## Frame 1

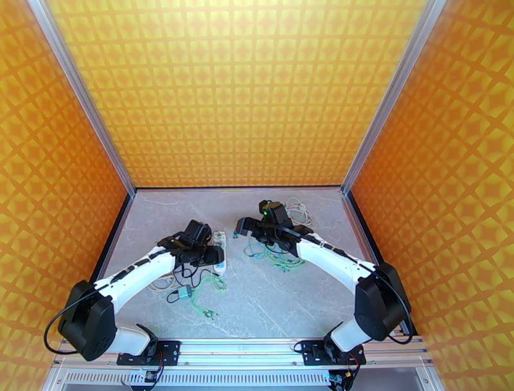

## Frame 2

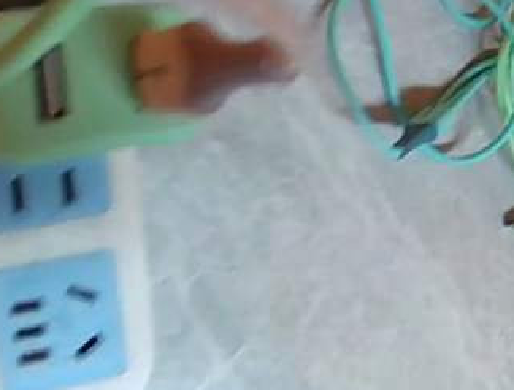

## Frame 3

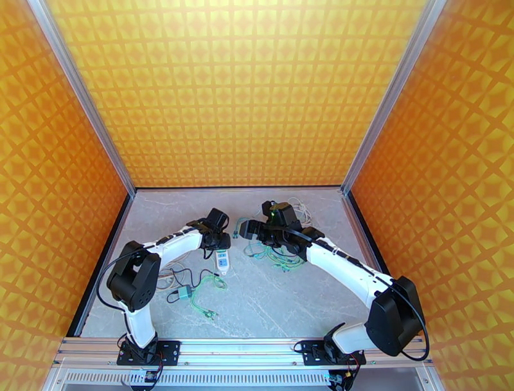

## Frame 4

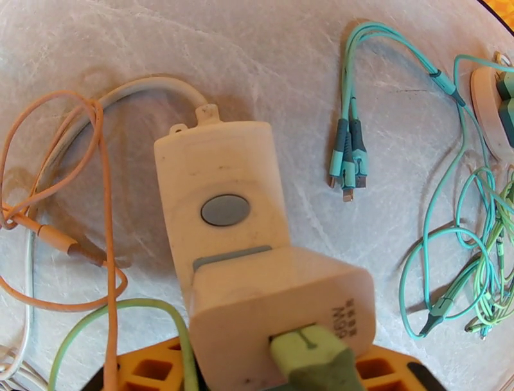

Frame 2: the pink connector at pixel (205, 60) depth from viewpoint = 0.099 metres
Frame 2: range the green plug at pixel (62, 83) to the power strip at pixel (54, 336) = 0.071 metres
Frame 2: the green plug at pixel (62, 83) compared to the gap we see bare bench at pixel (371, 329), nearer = the green plug
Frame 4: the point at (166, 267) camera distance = 0.132 metres
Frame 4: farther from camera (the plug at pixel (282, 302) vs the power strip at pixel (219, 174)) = the power strip
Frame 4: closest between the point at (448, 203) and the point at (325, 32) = the point at (325, 32)
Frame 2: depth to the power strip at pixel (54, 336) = 0.154 metres
